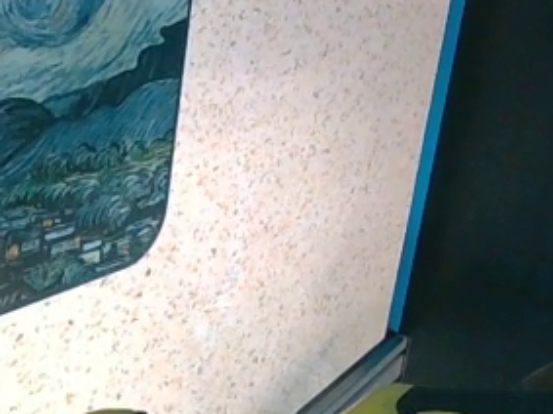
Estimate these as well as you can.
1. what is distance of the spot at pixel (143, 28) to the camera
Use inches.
6.9
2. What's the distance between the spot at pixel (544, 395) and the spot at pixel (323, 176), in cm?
35.5
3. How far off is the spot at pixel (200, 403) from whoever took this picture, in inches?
16.2
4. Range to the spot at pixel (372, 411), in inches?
4.4
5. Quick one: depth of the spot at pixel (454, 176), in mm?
681
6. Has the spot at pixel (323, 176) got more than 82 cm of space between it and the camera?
No
